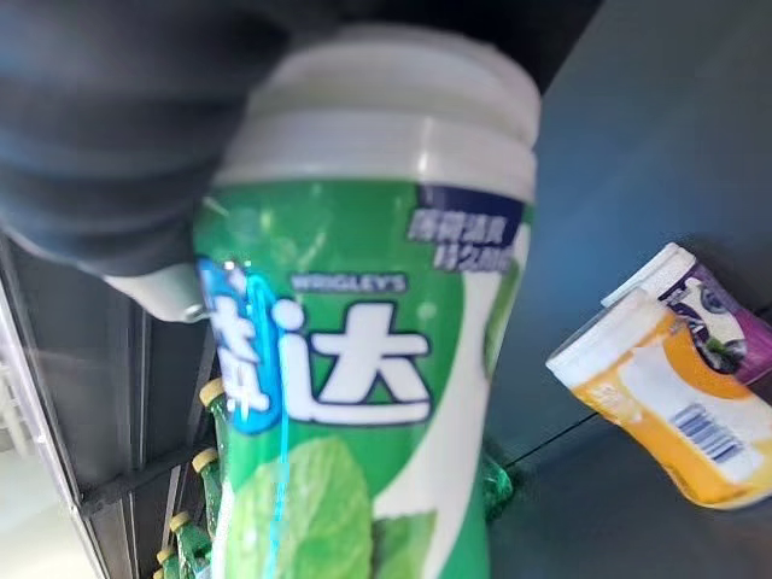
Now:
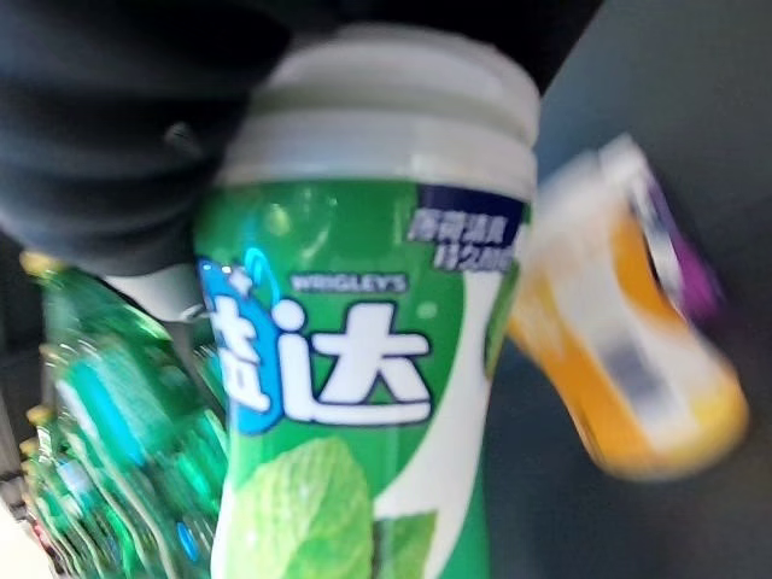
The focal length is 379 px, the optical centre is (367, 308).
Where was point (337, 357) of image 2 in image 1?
moved
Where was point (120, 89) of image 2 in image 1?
on the gripper
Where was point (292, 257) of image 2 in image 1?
moved
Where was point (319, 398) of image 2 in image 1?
moved
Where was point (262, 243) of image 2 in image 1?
moved
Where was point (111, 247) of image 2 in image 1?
on the gripper
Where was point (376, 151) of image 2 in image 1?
moved
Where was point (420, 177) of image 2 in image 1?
moved
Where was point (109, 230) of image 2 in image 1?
on the gripper
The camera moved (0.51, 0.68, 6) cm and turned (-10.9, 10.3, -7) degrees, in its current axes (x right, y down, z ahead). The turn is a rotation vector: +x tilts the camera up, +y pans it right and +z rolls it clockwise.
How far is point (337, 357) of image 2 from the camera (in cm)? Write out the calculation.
Match in image 1: it moved, so can't triangulate
Depth: about 5.6 cm
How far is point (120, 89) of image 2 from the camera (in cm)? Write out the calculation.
Match in image 1: it moves with the camera, so can't triangulate
Depth: about 4.3 cm
